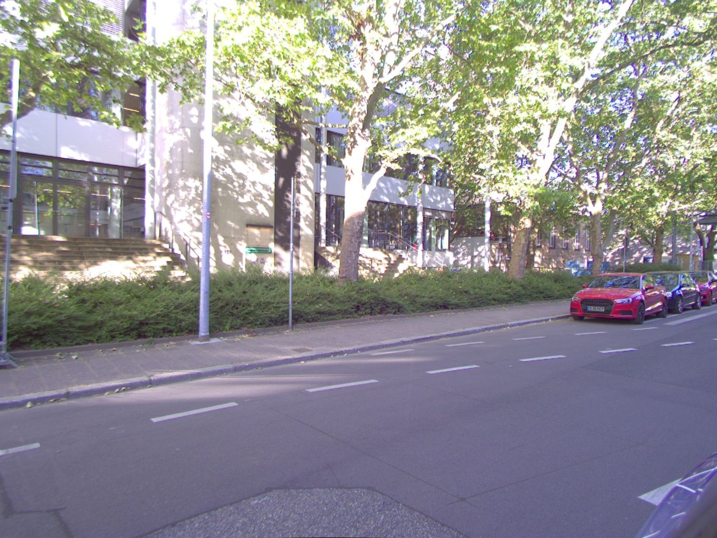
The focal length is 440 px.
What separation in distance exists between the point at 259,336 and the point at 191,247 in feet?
21.5

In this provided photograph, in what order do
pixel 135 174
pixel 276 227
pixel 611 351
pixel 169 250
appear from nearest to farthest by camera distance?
pixel 611 351, pixel 169 250, pixel 276 227, pixel 135 174

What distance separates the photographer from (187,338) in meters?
8.09

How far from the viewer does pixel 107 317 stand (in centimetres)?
751

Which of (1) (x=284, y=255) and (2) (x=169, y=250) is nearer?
(2) (x=169, y=250)

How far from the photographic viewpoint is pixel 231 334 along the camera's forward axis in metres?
8.71

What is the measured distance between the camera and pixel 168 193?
16540 millimetres

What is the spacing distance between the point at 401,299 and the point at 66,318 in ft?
26.0

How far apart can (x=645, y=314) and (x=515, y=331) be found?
22.0 feet

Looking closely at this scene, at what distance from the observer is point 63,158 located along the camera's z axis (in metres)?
17.5

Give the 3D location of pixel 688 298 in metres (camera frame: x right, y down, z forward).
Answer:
(11.67, 1.01, 16.49)

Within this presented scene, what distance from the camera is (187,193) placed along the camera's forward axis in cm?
1636

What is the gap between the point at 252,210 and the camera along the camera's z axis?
17.9 meters

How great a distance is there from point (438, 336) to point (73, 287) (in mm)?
7465

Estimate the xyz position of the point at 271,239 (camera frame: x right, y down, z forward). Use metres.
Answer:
(-3.69, -1.20, 18.55)

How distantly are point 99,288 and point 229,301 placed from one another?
2.46m

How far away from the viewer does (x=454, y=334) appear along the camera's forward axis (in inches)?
409

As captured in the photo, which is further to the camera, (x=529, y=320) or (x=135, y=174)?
(x=135, y=174)

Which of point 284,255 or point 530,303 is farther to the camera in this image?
point 284,255

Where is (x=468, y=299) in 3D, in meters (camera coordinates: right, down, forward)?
(3.48, 0.92, 14.43)

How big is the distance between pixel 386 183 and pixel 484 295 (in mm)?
16518

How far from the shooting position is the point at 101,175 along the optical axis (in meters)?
22.3

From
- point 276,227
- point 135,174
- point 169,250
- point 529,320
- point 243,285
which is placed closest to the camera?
point 243,285
